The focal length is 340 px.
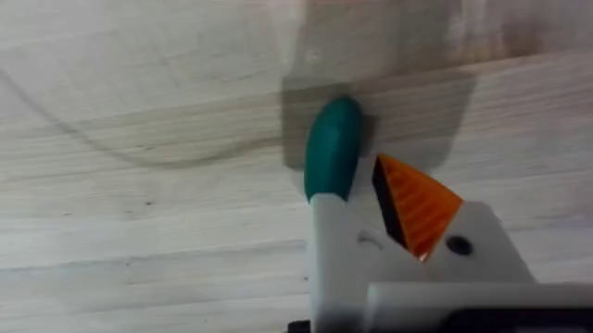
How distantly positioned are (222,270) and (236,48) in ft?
0.57

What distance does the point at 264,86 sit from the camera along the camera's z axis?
189 millimetres

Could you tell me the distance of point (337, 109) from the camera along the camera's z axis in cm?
19.4

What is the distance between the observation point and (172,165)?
0.22 meters

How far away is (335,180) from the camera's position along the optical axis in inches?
7.79

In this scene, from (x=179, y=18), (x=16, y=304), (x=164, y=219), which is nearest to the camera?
(x=179, y=18)

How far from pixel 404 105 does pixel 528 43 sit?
0.07 m

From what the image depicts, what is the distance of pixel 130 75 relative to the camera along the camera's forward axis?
0.18 meters

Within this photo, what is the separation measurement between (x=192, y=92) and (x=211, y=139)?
31 millimetres

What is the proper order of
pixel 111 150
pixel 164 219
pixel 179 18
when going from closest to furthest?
1. pixel 179 18
2. pixel 111 150
3. pixel 164 219

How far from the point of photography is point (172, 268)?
0.27 m

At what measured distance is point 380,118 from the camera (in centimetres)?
19.9

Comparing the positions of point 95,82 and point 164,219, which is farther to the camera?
point 164,219

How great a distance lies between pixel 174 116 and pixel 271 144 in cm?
6.0

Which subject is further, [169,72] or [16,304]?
[16,304]

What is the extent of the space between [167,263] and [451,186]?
21.9 centimetres

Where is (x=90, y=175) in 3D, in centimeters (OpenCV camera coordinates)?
(-13.3, 0.3, 22.1)

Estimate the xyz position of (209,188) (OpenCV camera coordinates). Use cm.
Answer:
(-5.7, 1.2, 22.8)

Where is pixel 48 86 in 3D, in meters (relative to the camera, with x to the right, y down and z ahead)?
(-0.136, -0.047, 0.187)

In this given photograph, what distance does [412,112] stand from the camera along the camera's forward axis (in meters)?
0.20

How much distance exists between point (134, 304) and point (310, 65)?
254 mm

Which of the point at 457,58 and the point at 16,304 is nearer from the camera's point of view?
the point at 457,58

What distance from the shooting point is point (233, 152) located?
0.21 metres
